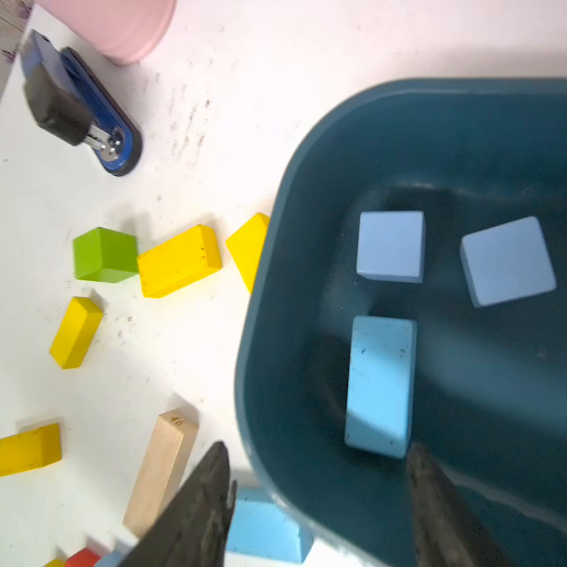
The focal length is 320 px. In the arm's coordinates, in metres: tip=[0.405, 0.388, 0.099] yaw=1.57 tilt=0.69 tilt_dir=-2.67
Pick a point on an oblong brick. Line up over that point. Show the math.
Oblong brick: pixel (381, 386)
Going straight down, the gripper lands at: (366, 415)
Offset right in the picture ≈ 0.007 m
Offset up in the picture ≈ 0.013 m
Picture right, in the arm's axes = (cos(yaw), sin(yaw)) = (cos(1.57), sin(1.57)) = (0.001, 1.000)
Picture up, in the arm's axes = (-sin(yaw), cos(yaw)) = (-1.000, 0.001)
Move = offset right × picture right + offset up × picture up = 0.007 × (0.001, 1.000) + 0.013 × (-1.000, 0.001) = (-0.013, 0.007) m
Target = tip + move = (0.405, 0.388) + (-0.013, 0.007) = (0.392, 0.395) m
Distance to move = √((-0.013)² + 0.007²) = 0.015 m
Already lined up (within 0.02 m)? 0.015 < 0.02, so yes
